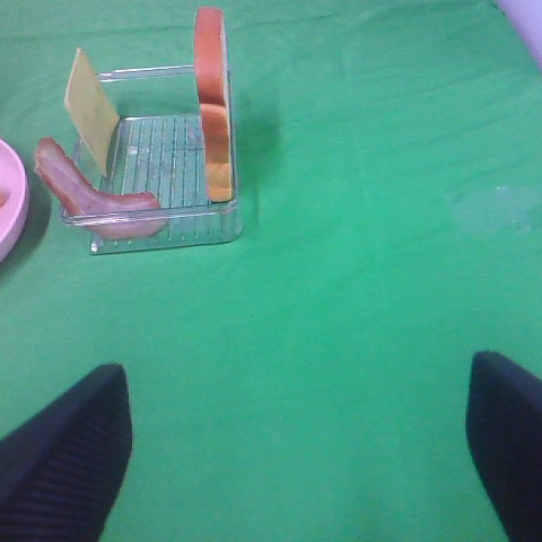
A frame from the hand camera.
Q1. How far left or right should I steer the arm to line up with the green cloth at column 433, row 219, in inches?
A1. right 4.9

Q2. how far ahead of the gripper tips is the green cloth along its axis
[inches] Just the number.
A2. 13.6

